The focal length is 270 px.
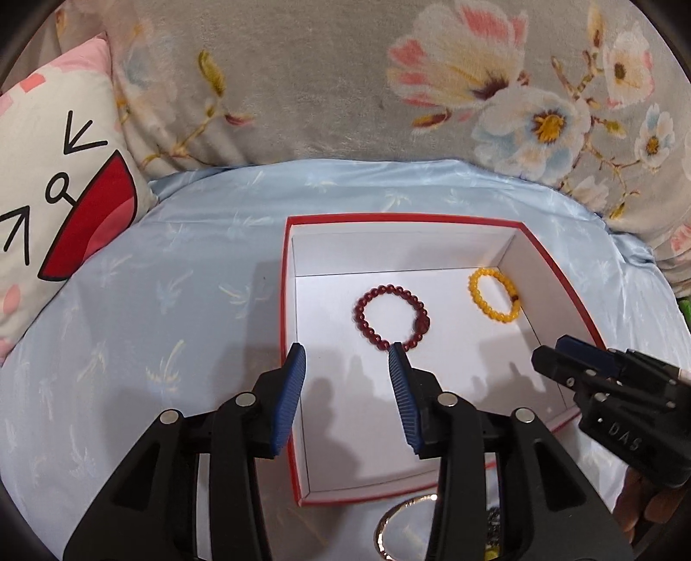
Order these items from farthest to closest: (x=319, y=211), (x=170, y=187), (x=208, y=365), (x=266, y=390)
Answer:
(x=170, y=187), (x=319, y=211), (x=208, y=365), (x=266, y=390)

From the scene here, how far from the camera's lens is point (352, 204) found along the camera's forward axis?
294 millimetres

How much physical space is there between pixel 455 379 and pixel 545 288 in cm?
12.6

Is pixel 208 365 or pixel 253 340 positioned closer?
pixel 208 365

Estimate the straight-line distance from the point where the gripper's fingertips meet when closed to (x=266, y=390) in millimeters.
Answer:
55

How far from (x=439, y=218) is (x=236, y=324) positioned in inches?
7.44

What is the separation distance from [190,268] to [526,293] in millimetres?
337

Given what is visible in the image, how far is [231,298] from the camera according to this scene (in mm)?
215

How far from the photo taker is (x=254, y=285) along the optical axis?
0.746 feet

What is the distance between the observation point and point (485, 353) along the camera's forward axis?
195 millimetres

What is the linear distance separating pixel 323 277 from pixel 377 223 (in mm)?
70

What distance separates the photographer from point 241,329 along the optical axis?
197 millimetres

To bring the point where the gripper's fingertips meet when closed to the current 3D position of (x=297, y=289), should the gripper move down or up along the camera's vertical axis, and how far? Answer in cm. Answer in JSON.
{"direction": "up", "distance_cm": 2.7}

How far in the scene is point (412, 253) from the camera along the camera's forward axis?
0.754 ft

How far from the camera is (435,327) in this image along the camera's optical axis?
0.210 metres

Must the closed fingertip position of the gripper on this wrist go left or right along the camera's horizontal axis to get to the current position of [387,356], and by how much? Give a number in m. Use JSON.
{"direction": "right", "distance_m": 0.031}

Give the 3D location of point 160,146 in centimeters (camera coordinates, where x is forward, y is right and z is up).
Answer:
(30.5, -29.4, 21.1)

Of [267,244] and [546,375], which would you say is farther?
[267,244]

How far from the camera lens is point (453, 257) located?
0.243 metres

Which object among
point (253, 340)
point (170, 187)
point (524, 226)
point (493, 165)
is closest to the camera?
point (253, 340)

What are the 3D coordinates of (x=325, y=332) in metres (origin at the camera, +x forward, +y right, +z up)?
(0.201, -0.016, -0.040)

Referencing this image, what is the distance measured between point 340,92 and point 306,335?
0.284 meters

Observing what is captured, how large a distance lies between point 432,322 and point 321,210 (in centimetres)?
16.7

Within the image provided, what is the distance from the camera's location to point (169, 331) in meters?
0.185

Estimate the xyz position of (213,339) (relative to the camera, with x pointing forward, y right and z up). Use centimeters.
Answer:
(18.7, -10.4, -4.7)

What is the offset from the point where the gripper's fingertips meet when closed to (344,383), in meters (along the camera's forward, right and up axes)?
(0.044, -0.001, -0.037)

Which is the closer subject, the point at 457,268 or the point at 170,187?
the point at 457,268
